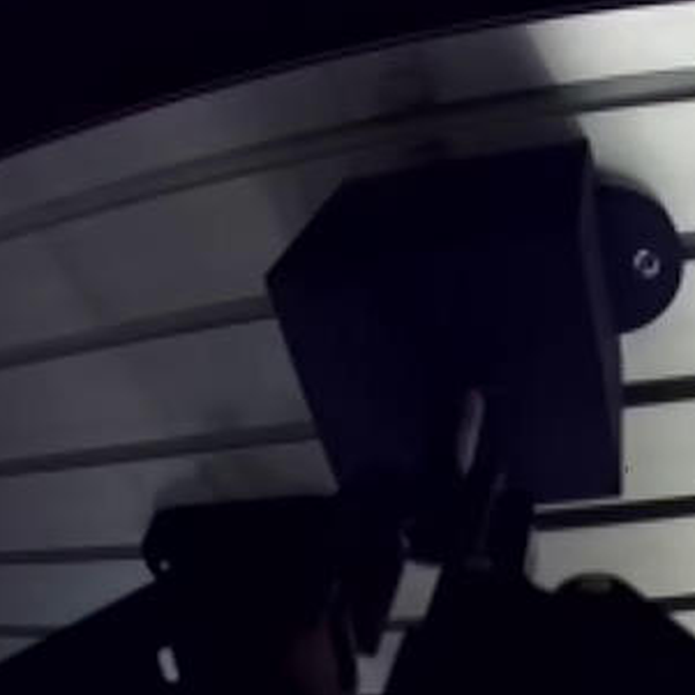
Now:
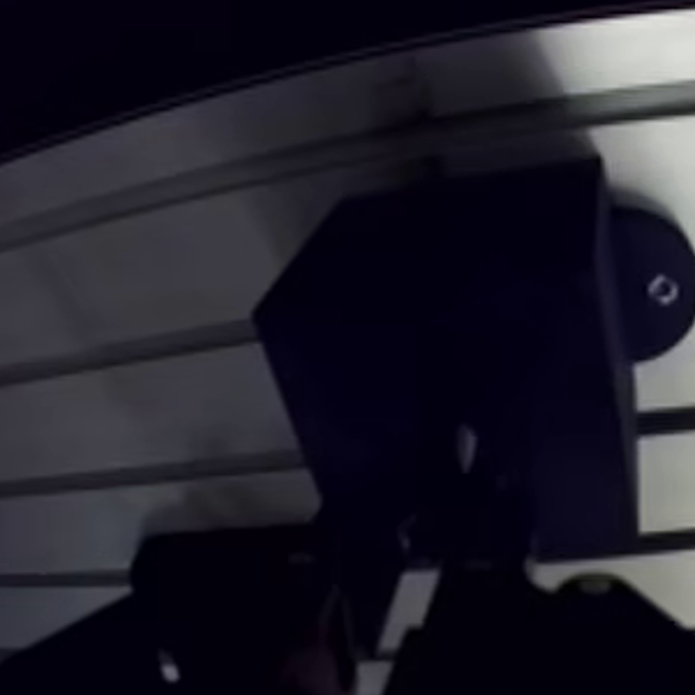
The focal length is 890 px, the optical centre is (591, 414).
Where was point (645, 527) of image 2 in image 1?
[630, 494]
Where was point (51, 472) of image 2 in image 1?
[64, 448]
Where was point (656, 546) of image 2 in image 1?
[642, 513]
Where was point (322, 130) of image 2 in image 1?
[329, 117]
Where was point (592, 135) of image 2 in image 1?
[581, 120]
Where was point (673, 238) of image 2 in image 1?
[655, 216]
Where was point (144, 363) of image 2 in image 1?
[156, 341]
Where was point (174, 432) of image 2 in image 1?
[184, 407]
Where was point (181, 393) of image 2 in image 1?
[192, 369]
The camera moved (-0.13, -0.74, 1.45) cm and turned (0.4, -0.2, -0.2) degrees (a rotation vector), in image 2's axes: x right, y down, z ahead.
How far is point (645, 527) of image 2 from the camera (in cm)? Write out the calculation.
In image 1: (630, 494)
Lens distortion: small
With the camera's turn undone = (630, 494) rotated by (-0.4, 0.2, 0.2) degrees = (633, 500)
Disparity in y = 500 - 527 = -27 px
Pixels from centre = 500 - 414 = 86 px
Depth = (focal length × move down - pixels from centre × move ahead) / disparity = (890 × (-0.74) - 86 × 1.45) / (-27) = (-658.6 - 124.7) / (-27) = -783.3 / (-27) = 29.0 cm
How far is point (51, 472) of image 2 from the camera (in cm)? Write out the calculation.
In image 1: (64, 448)
Lens distortion: too large to triangulate
Depth ≈ 29.4 cm
